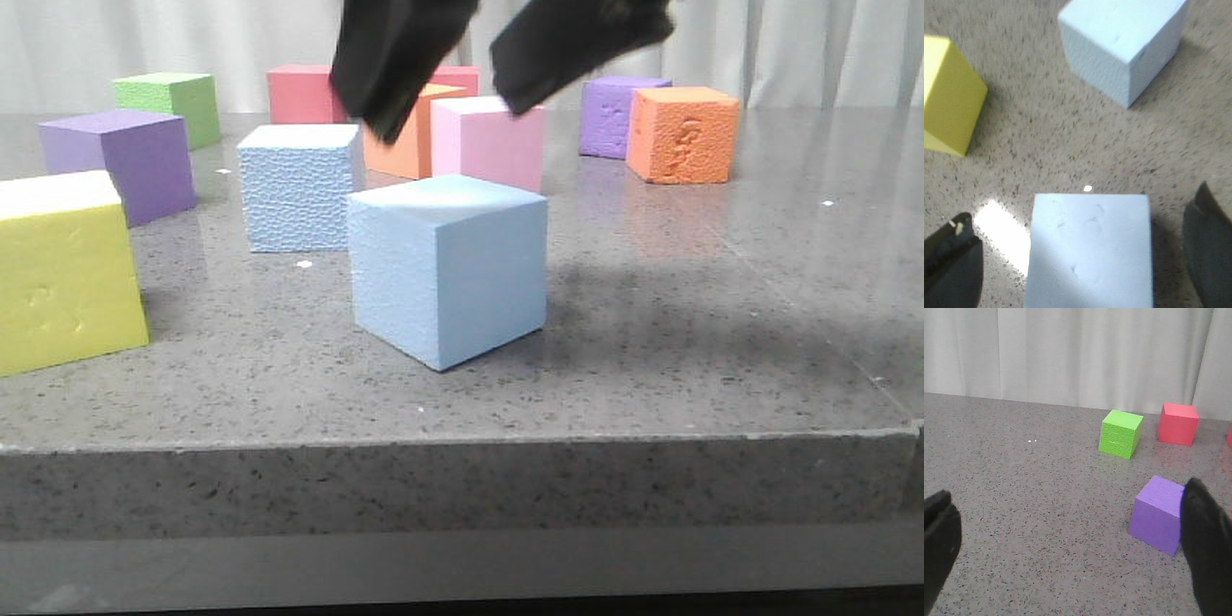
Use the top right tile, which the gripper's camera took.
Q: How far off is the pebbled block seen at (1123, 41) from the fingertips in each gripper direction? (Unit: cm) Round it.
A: right 3 centimeters, up 6 centimeters, forward 10 centimeters
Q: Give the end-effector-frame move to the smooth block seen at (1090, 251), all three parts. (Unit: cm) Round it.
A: right 1 centimeter, down 3 centimeters, forward 3 centimeters
